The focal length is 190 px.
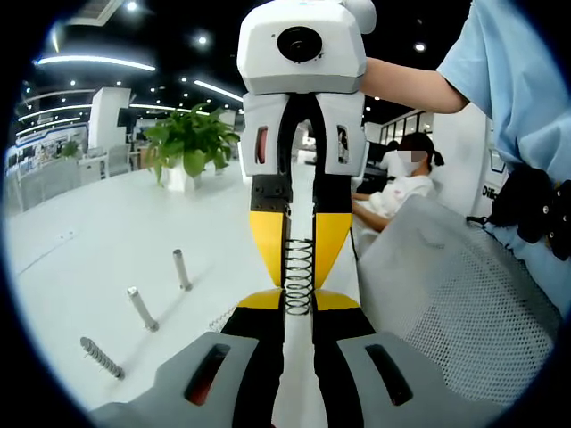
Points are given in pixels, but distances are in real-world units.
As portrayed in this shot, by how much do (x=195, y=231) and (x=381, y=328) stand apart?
366 millimetres

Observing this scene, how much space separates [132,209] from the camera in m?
0.380

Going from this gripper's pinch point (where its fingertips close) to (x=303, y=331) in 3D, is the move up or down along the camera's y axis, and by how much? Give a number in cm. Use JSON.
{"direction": "down", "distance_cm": 7.7}

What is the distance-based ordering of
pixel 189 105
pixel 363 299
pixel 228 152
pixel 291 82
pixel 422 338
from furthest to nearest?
pixel 189 105, pixel 228 152, pixel 363 299, pixel 422 338, pixel 291 82

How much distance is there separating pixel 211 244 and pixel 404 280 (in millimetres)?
316

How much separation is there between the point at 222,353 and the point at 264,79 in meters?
0.139

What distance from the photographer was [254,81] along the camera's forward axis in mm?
95

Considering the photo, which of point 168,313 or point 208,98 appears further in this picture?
point 208,98

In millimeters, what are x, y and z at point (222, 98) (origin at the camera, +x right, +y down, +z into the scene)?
(-2173, -3364, 4813)

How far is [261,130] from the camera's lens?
0.114 metres

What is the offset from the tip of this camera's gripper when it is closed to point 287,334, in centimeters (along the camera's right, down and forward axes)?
(-1.0, 7.8, 5.4)

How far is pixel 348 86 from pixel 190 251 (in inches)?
12.50

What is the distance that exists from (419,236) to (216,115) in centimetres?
65.1

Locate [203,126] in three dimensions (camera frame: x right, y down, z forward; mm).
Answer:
(-277, -254, 500)

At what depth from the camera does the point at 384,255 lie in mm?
262

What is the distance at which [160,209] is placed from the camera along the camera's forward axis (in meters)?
0.419

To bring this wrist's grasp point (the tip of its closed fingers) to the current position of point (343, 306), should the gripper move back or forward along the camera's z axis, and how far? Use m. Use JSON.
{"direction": "back", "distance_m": 0.032}

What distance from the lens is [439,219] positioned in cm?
19.4

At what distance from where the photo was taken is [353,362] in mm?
43

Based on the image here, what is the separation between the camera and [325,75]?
0.289 ft

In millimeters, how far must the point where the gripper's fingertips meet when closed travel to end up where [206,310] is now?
137

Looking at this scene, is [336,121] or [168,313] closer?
[336,121]

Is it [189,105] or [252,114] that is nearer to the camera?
[252,114]

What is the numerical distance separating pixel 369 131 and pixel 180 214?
618.5cm

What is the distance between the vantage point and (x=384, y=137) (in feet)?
16.777

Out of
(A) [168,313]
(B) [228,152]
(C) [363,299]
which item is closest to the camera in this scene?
(A) [168,313]

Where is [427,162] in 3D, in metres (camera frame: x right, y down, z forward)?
(0.766, -0.258, 0.856)
